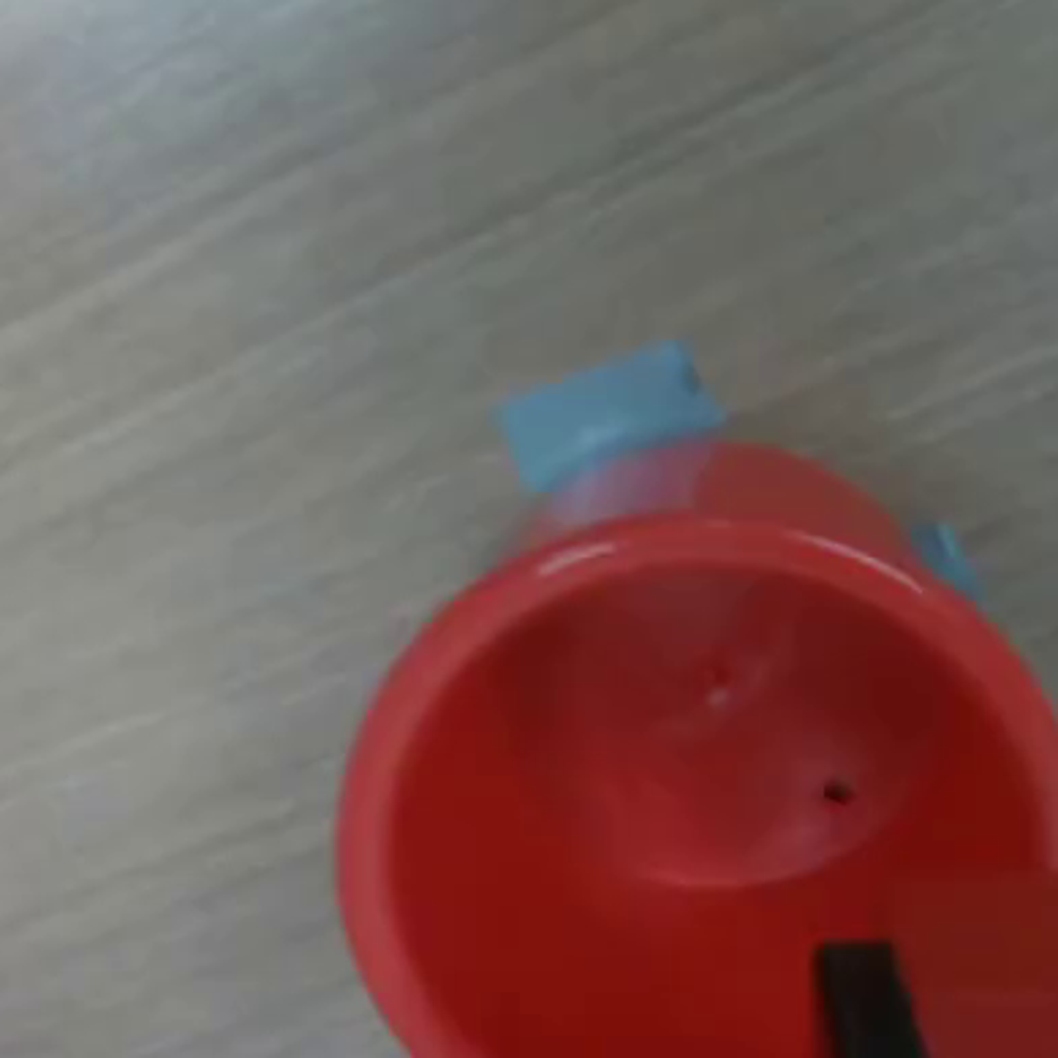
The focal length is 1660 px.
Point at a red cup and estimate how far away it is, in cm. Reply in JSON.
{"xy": [659, 768], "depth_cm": 28.1}
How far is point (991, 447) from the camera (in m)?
0.272
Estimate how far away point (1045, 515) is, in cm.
27.5
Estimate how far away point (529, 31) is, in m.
0.256
